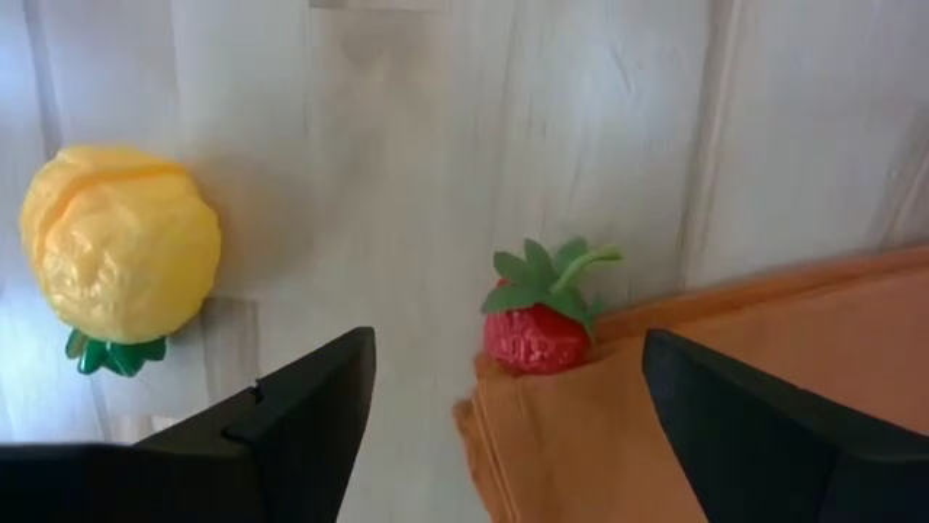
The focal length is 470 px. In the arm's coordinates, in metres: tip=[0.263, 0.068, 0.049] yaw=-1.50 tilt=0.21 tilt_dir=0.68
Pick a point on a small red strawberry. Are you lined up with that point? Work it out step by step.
Small red strawberry: at (537, 333)
Spot straight below the gripper: (514, 320)
Offset right in the picture: about 0.007 m
Offset up in the picture: about -0.003 m
Picture right, in the arm's axes = (cos(yaw), sin(yaw)) = (cos(-1.50), sin(-1.50)) = (0.071, -0.997)
Picture up, in the arm's axes = (-sin(yaw), cos(yaw)) = (0.997, 0.071)
Move = offset right * picture right + offset up * picture up = 0.007 * (0.071, -0.997) + (-0.003) * (0.997, 0.071) = (-0.002, -0.007) m
New position = tip + move = (0.263, 0.068) + (-0.002, -0.007) = (0.261, 0.061) m
Length of the move = sqrt((-0.002)^2 + (-0.007)^2) = 0.007 m
Lined up (within 0.02 m)? 0.007 < 0.02, so yes
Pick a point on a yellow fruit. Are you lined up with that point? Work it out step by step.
Yellow fruit: at (124, 247)
Spot straight below the gripper: (514, 320)
Offset right in the picture: about -0.102 m
Offset up in the picture: about 0.021 m
Picture right, in the arm's axes = (cos(yaw), sin(yaw)) = (cos(-1.50), sin(-1.50)) = (0.071, -0.997)
Picture up, in the arm's axes = (-sin(yaw), cos(yaw)) = (0.997, 0.071)
Move = offset right * picture right + offset up * picture up = -0.102 * (0.071, -0.997) + 0.021 * (0.997, 0.071) = (0.014, 0.103) m
New position = tip + move = (0.263, 0.068) + (0.014, 0.103) = (0.277, 0.171) m
Length of the move = sqrt(0.014^2 + 0.103^2) = 0.104 m
Lined up (within 0.02 m)? 0.104 >= 0.02, so no
